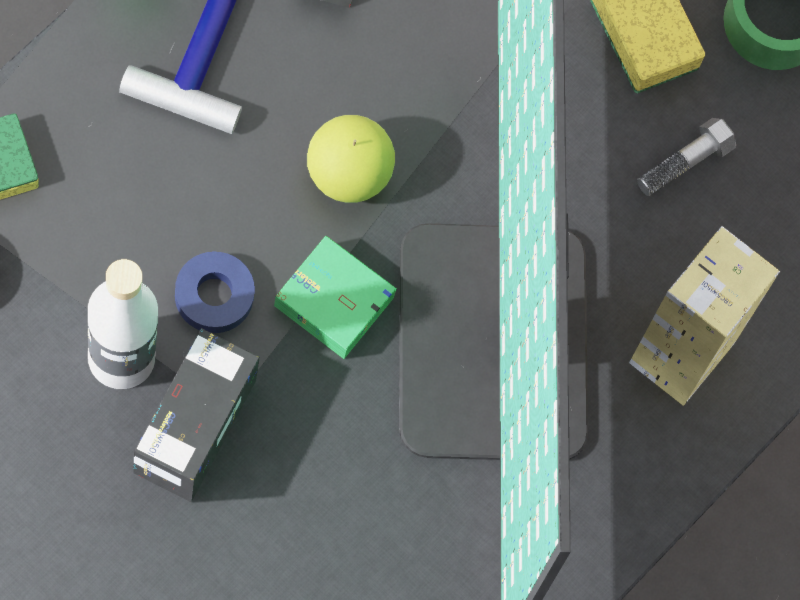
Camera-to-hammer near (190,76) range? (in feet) 9.8 feet
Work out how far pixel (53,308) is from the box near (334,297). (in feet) 0.8 feet
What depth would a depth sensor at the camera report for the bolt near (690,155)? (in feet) 9.9 feet
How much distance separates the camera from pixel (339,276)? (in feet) 9.7 feet
